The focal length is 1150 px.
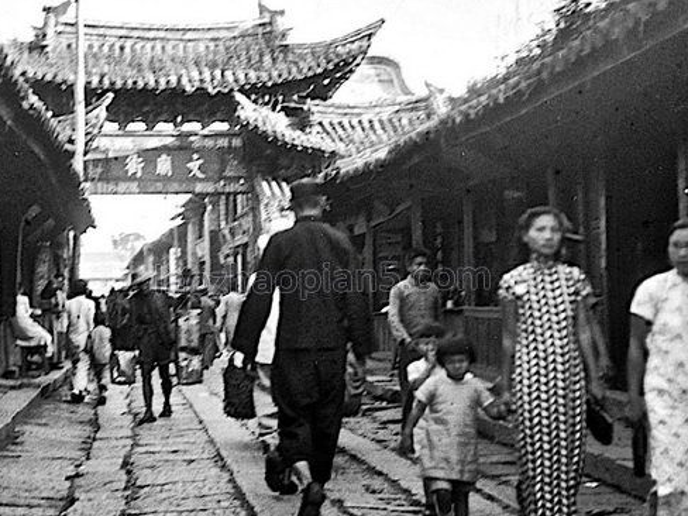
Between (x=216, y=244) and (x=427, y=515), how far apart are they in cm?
2850

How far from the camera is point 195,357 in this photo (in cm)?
1837

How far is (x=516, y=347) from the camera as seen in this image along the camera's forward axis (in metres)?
5.17

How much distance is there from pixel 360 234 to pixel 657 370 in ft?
46.6

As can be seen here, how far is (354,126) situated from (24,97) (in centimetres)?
1388

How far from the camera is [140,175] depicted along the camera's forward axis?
926 inches

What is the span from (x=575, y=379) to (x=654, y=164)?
196 inches

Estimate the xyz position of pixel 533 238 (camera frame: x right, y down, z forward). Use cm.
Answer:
(85, -9, 519)

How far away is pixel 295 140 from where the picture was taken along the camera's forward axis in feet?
69.2

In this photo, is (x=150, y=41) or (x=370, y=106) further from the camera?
(x=150, y=41)

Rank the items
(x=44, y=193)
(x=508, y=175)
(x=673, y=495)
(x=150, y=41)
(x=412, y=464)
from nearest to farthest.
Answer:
(x=673, y=495) < (x=412, y=464) < (x=508, y=175) < (x=44, y=193) < (x=150, y=41)

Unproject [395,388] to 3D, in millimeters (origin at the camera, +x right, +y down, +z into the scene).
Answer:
(604, 1531, 13439)

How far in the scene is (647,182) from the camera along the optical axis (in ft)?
32.1

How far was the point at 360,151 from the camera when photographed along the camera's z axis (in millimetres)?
19360

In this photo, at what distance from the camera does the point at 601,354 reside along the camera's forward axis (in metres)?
5.13

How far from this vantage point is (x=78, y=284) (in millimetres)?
15075

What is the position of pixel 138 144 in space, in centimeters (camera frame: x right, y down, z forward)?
(-423, -234, 2362)

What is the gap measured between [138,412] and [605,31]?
7.81m

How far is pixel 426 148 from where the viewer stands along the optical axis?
11714 mm

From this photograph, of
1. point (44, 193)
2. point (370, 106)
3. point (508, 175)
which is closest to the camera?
point (508, 175)

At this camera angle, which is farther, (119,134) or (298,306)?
(119,134)

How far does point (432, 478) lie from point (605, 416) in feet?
2.87
